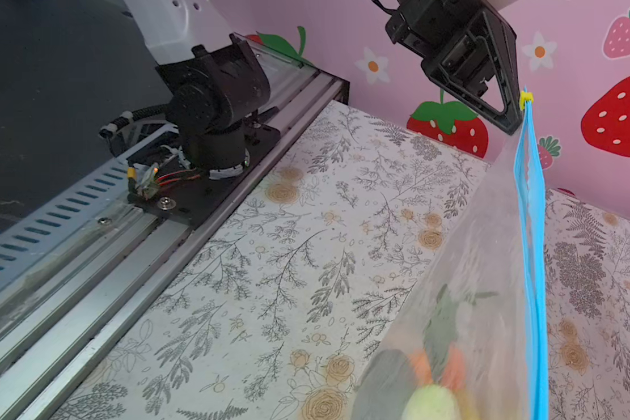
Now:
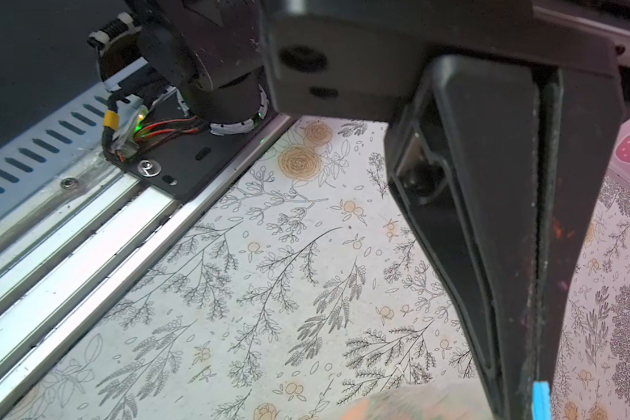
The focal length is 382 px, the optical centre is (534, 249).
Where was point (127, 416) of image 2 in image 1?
[184, 372]
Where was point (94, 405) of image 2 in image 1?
[156, 367]
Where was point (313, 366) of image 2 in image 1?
[329, 320]
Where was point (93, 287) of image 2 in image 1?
[134, 291]
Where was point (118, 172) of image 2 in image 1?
[140, 212]
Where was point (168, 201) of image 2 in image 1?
[182, 228]
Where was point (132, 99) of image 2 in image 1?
[141, 165]
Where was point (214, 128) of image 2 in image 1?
[212, 173]
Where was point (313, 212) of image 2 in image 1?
[301, 222]
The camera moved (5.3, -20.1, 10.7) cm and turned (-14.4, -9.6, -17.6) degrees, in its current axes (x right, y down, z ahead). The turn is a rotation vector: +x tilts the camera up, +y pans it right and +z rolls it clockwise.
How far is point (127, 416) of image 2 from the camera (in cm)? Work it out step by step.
Match in image 1: (184, 372)
Lens distortion: small, but non-square pixels can throw off triangulation
Estimated depth: about 29.1 cm
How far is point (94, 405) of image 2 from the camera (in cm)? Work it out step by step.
Match in image 1: (156, 367)
Lens distortion: small, but non-square pixels can throw off triangulation
Estimated depth: about 28.6 cm
